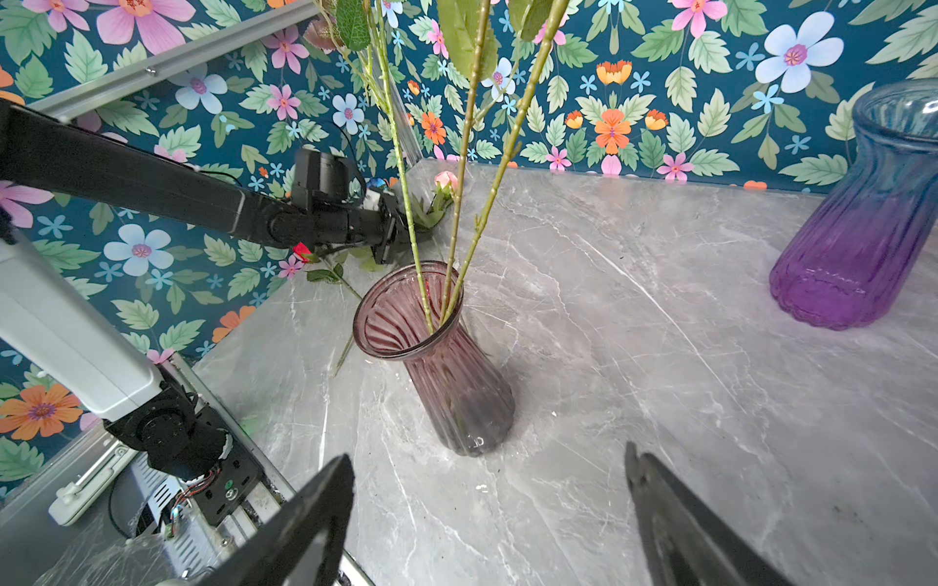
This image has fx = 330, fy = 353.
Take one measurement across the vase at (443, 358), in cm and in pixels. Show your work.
Real size ~ 21.7 cm
Edge pixels: (377, 282), (508, 432)
Apparent size = sqrt((508 - 377)**2 + (432 - 282)**2) = 199 px
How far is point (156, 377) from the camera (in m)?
0.378
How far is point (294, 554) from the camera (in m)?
0.075
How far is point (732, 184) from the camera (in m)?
0.576
